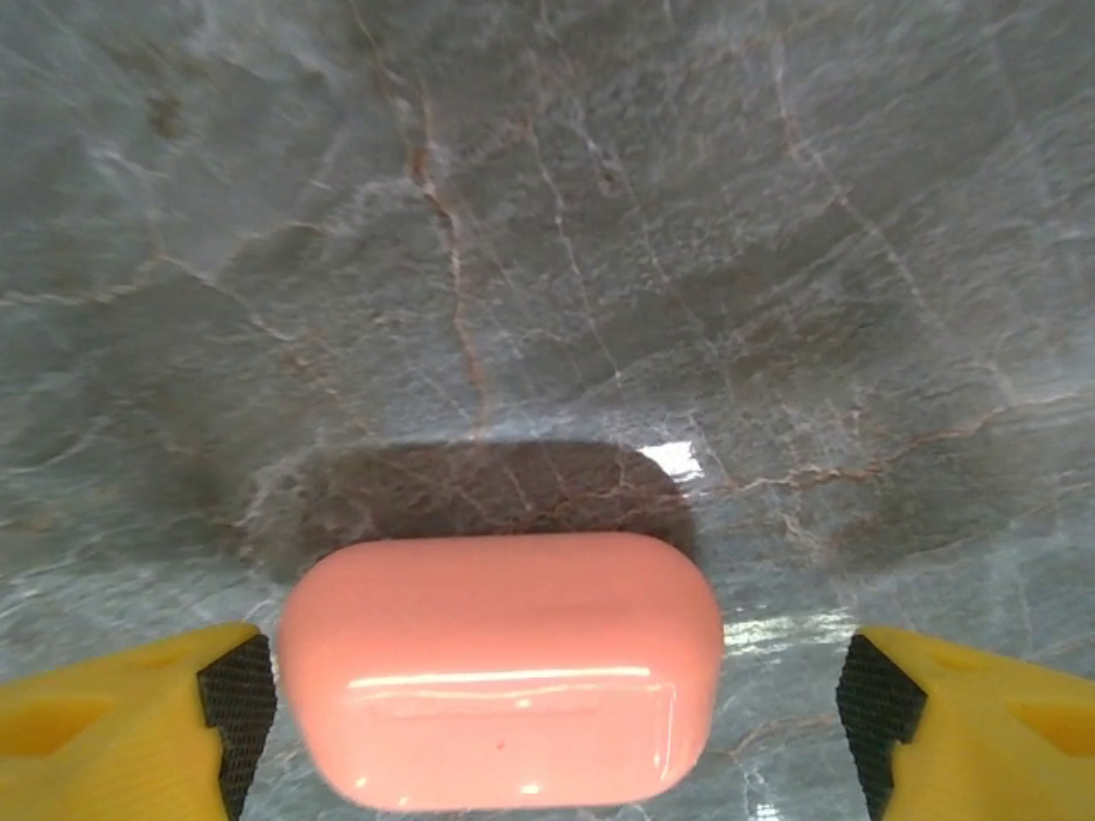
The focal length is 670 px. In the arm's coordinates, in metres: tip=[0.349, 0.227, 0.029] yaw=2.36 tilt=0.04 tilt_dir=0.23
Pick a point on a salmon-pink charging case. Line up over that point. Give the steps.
Salmon-pink charging case: pixel (491, 671)
Going straight down, the gripper lands at: (557, 656)
Error right in the picture ≈ -0.007 m
Error up in the picture ≈ 0.007 m, after correcting for the viewing angle (in raw pixels, the point is below the landing spot)
Picture right, in the arm's axes = (cos(yaw), sin(yaw)) = (cos(2.36), sin(2.36)) = (-0.710, 0.704)
Picture up, in the arm's axes = (-sin(yaw), cos(yaw)) = (-0.704, -0.710)
Move = error right · picture right + error up · picture up = -0.007 · (-0.710, 0.704) + 0.007 · (-0.704, -0.710) = (0.000, -0.010) m
New position = tip + move = (0.349, 0.227) + (0.000, -0.010) = (0.349, 0.217) m
Length of the move = √(0.000² + (-0.010)²) = 0.010 m
Lined up before the move (within 0.02 m)? 0.010 < 0.02, so yes
